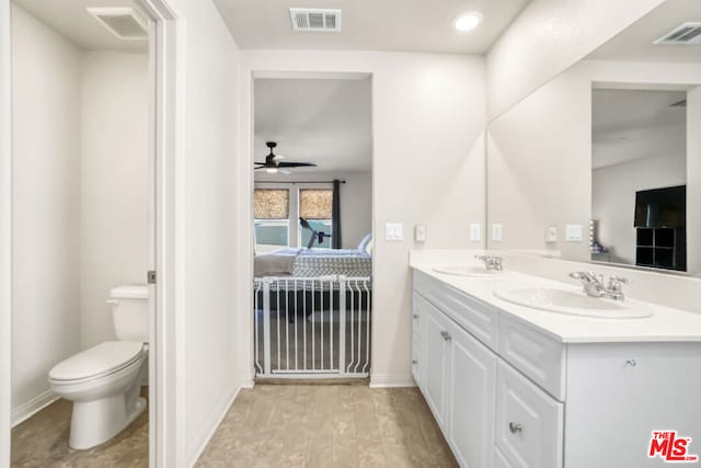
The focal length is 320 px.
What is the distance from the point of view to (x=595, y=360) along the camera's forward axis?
2.63 ft

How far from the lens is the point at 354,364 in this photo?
258 cm

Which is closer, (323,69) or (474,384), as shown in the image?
(474,384)

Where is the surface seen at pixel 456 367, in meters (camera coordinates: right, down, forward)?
(0.48, 0.61, 1.46)

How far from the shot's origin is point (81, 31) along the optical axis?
204 cm

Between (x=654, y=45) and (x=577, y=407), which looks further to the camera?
(x=654, y=45)

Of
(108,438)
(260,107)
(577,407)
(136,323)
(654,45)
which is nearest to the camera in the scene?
(577,407)

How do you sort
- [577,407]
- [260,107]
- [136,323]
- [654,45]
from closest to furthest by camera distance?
[577,407]
[654,45]
[136,323]
[260,107]

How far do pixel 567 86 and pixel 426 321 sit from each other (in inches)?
56.1

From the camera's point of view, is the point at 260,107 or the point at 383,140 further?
the point at 260,107

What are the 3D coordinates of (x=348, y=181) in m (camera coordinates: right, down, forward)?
(-0.04, -1.17, 7.14)

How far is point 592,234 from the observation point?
1.40 meters

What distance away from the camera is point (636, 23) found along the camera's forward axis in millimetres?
1191

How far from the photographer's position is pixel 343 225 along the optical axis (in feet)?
23.5

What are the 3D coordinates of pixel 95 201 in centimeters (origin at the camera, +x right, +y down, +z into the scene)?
(-178, -23, 225)

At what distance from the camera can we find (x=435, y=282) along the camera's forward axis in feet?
5.82

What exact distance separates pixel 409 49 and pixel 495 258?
5.08 feet

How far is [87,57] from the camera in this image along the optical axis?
2236mm

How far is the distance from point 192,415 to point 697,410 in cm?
183

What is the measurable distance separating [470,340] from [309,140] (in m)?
4.01

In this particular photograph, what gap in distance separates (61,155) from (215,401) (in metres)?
1.88

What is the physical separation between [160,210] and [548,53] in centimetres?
204

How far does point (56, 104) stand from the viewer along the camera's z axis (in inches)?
81.9
